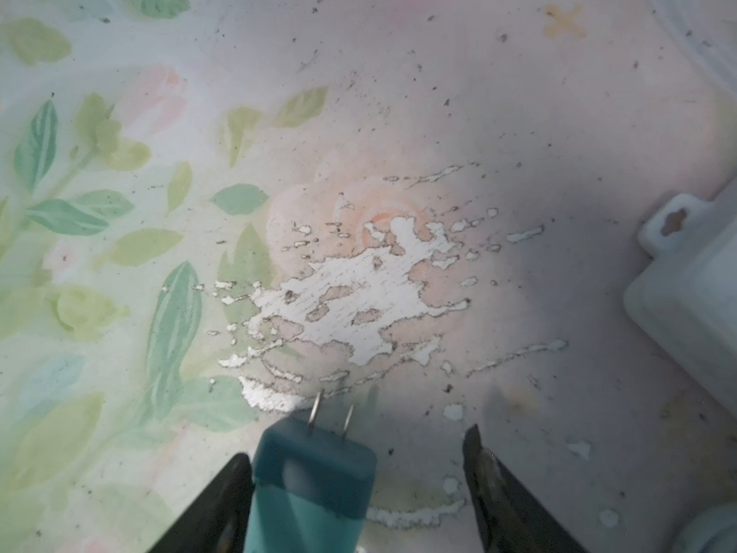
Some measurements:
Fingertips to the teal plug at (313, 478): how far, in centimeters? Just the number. 1.5
